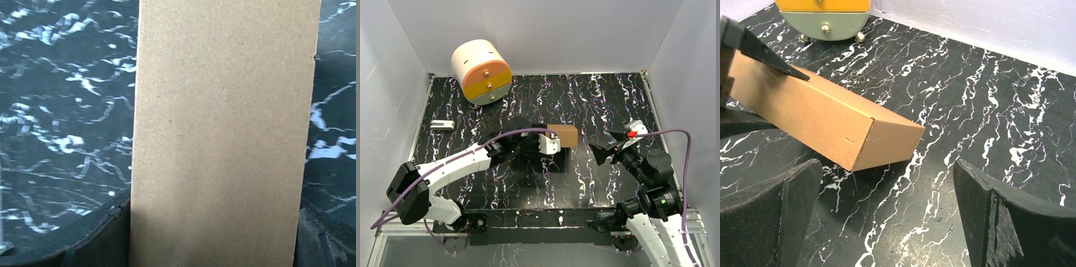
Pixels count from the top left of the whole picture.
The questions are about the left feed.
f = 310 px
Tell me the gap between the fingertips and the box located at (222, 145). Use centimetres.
4.1 cm.
